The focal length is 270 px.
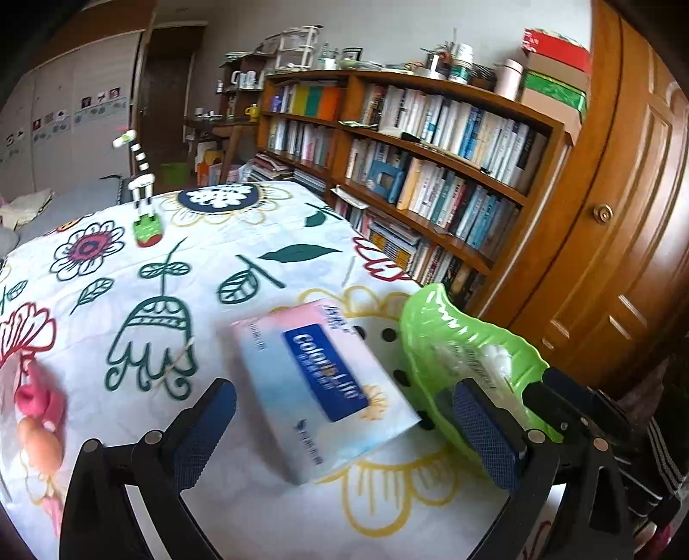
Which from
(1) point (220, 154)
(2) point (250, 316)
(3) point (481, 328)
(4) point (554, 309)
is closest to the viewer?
(2) point (250, 316)

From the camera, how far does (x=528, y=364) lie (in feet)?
0.815

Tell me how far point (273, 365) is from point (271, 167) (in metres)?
1.524

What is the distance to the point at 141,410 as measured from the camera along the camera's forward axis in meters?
0.150

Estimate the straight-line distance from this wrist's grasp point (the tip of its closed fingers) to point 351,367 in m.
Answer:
0.045

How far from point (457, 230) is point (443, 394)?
2.635 feet

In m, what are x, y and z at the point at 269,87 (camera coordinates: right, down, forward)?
(-0.476, -1.333, 1.182)

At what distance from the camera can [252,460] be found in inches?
6.12

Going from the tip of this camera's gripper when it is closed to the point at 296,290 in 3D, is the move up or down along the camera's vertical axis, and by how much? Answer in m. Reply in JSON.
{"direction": "up", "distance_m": 0.049}

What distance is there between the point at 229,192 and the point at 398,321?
376 mm

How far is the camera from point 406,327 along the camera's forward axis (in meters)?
0.223

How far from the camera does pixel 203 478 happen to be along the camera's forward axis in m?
0.134

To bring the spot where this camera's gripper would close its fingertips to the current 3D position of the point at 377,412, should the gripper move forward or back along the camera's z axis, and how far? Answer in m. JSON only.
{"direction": "forward", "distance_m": 0.024}

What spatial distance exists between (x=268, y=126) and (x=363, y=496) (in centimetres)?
183.2

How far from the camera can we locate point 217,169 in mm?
2039

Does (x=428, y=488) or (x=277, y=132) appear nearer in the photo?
(x=428, y=488)

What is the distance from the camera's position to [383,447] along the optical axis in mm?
185

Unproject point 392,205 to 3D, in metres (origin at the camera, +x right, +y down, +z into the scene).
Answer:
(0.171, -0.370, 0.943)

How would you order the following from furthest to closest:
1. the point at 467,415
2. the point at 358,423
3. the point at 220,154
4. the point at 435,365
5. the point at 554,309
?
the point at 220,154 > the point at 554,309 > the point at 435,365 > the point at 358,423 > the point at 467,415

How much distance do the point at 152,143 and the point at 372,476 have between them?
525.8 centimetres

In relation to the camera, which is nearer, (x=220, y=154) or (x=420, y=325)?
(x=420, y=325)

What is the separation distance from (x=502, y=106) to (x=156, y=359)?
2.971ft

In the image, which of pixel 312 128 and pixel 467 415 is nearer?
pixel 467 415

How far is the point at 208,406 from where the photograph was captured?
0.082m

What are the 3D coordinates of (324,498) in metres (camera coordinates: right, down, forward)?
(-0.015, 0.135, 0.148)

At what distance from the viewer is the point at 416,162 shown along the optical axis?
80.5cm

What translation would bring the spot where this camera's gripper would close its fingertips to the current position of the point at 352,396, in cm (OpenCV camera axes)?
(0.4, 2.3, 2.8)
